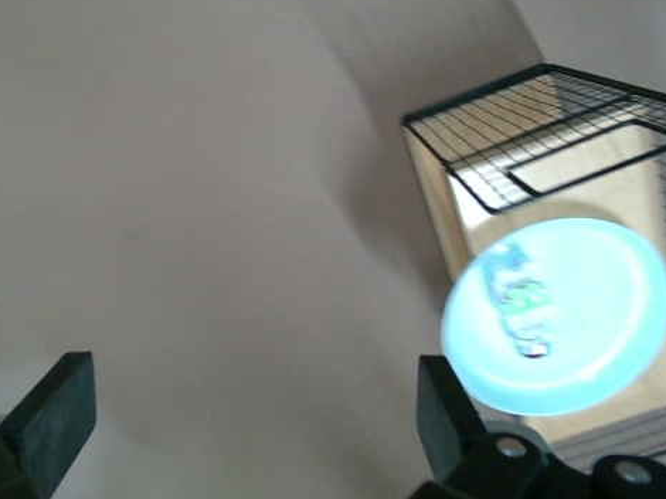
<question>Tell me the gap between the fingertips and the pale blue plate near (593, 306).</question>
<answer>Around 39.9 cm.</answer>
